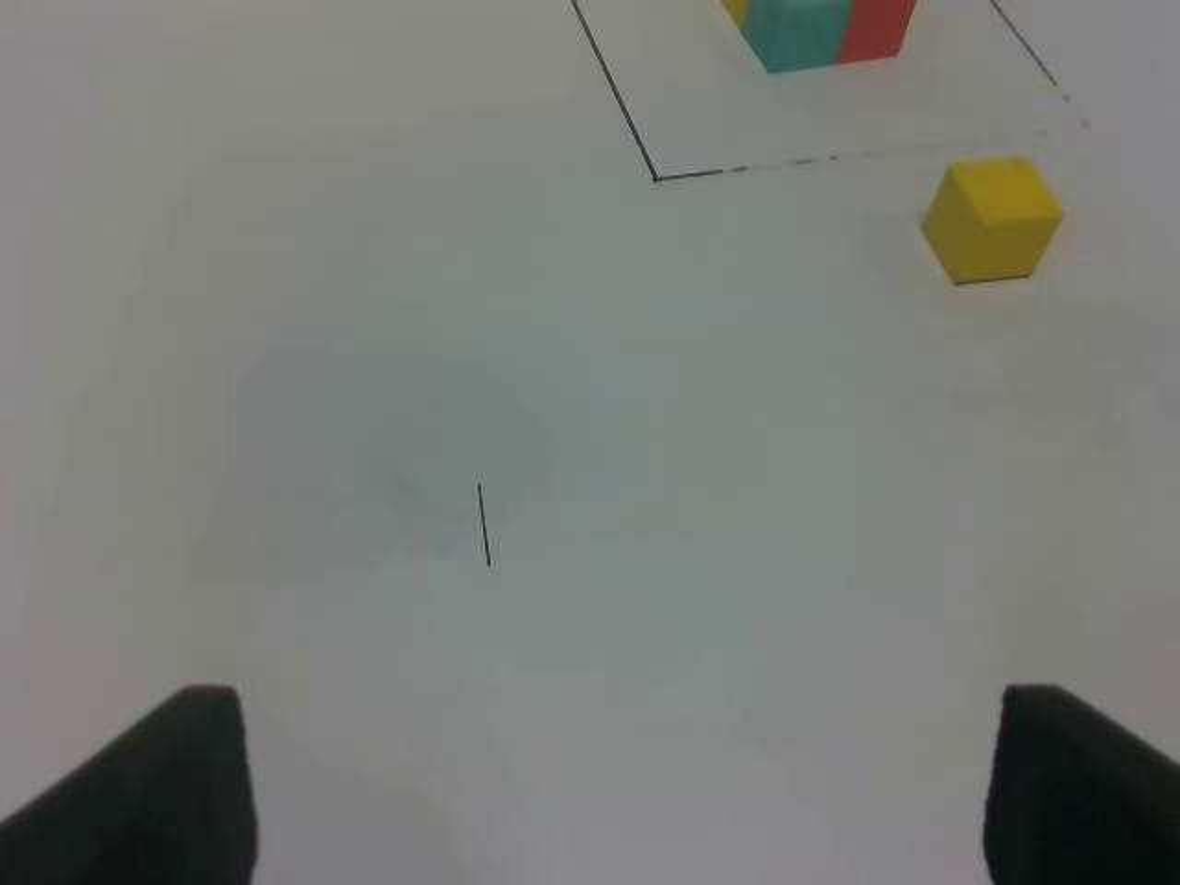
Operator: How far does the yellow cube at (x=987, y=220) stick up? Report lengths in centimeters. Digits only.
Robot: 4.0
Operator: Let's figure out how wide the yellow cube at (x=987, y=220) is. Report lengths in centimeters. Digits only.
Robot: 6.1
